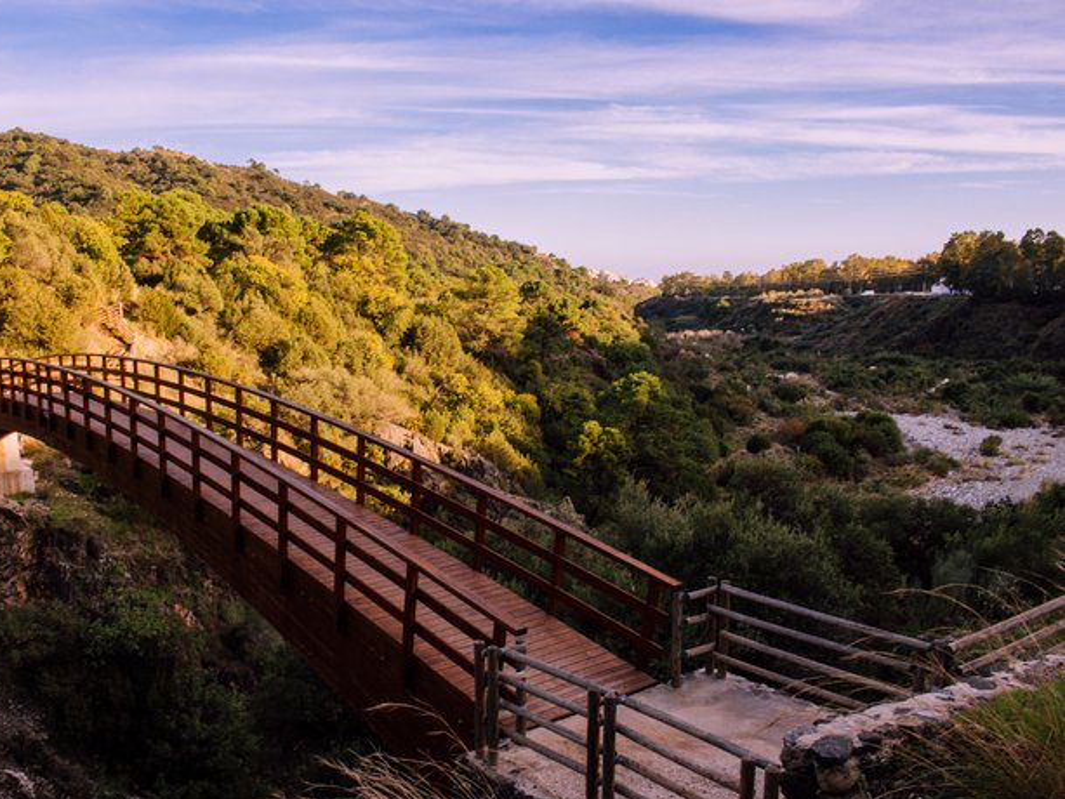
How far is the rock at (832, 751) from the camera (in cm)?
356.1
